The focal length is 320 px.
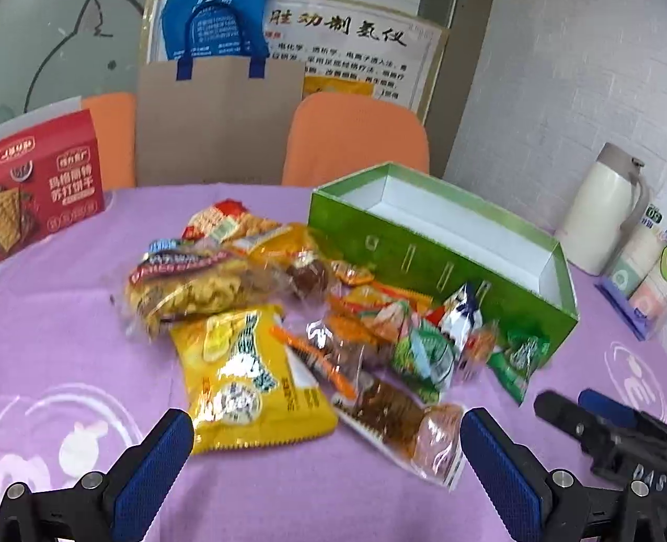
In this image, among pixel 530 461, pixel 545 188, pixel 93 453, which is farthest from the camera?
pixel 545 188

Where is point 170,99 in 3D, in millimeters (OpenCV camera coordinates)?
(-383, -432, 629)

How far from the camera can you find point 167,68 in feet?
1.926

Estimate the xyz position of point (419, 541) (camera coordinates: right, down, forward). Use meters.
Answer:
(0.050, 0.147, 0.127)

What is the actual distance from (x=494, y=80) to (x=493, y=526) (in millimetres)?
1132

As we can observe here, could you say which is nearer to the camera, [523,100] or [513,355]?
[513,355]

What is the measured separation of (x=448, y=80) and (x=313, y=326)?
3.629 feet

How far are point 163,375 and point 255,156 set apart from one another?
0.697 metres

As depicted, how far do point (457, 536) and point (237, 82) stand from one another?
0.868 meters

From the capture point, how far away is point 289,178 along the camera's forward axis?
0.698 meters

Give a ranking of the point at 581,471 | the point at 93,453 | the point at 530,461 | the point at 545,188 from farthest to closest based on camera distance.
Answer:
the point at 545,188
the point at 581,471
the point at 93,453
the point at 530,461

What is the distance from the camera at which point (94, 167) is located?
321 millimetres

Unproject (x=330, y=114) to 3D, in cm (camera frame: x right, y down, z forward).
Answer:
(-0.6, -36.5, 68.7)

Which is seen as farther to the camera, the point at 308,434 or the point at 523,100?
the point at 523,100

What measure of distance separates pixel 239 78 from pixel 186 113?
0.495ft

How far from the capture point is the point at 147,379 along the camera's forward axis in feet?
0.602

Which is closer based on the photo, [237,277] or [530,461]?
[530,461]

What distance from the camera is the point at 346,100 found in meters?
0.690

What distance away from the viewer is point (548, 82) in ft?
2.009

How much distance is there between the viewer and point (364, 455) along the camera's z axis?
0.558 ft

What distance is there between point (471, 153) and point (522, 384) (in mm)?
969

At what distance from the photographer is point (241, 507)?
0.431 feet

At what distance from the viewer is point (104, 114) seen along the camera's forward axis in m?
0.628
